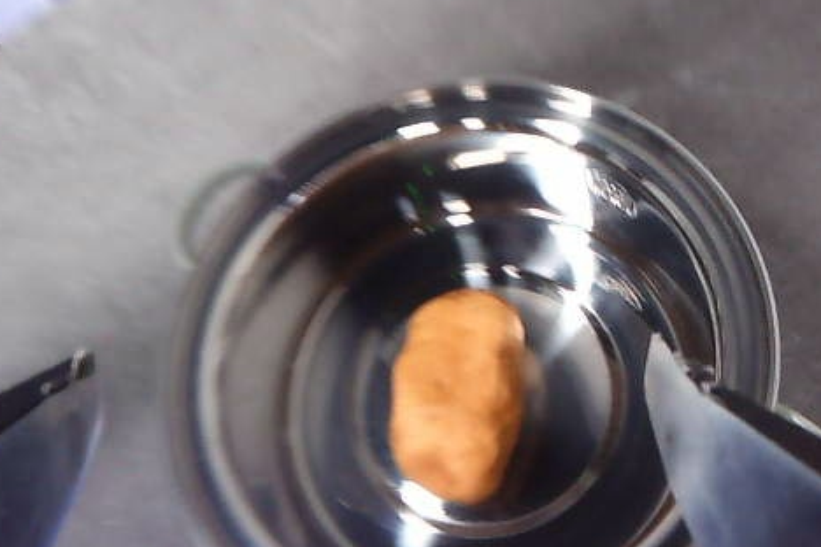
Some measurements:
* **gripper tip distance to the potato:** 19.9 centimetres
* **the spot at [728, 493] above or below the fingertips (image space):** below
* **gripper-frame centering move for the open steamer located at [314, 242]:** left: 3.2 centimetres, down: 7.7 centimetres
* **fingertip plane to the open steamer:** 24.2 centimetres
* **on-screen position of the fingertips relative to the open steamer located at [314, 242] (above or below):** below
